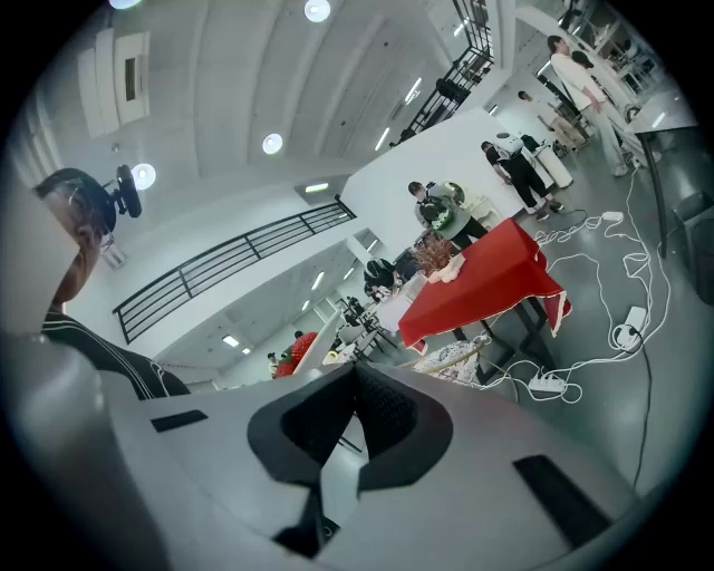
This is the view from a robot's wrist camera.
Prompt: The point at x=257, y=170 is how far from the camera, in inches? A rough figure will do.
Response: ~154 in

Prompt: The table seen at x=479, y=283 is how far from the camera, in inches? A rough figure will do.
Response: ~21 in

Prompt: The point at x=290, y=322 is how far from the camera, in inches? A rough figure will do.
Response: ~218 in

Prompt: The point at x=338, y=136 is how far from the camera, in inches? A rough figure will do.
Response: ~188 in

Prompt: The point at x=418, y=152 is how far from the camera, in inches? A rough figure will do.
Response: ~113 in

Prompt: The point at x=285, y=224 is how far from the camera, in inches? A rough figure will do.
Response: ~150 in

